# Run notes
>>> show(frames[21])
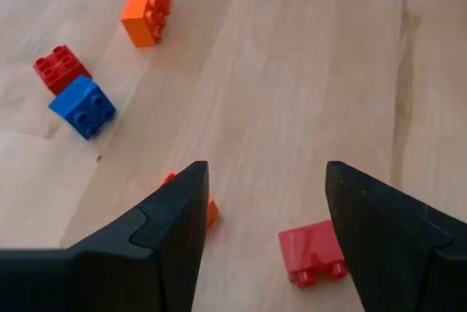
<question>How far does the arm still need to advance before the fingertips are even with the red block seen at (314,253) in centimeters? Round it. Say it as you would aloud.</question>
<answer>Four centimetres</answer>
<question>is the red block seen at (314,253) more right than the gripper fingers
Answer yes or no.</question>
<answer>Yes</answer>
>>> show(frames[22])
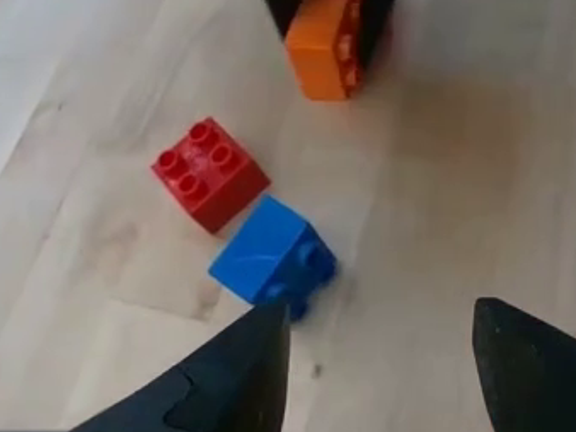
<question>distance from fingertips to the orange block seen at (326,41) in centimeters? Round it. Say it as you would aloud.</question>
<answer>Thirteen centimetres</answer>
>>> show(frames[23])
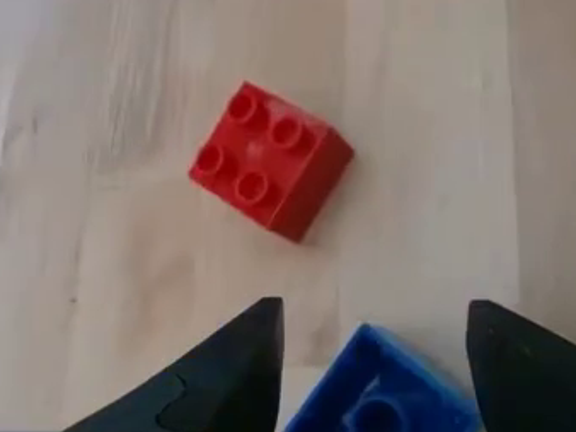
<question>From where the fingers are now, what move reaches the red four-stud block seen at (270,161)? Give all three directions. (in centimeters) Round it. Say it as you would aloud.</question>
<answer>Left three centimetres, up two centimetres, forward four centimetres</answer>
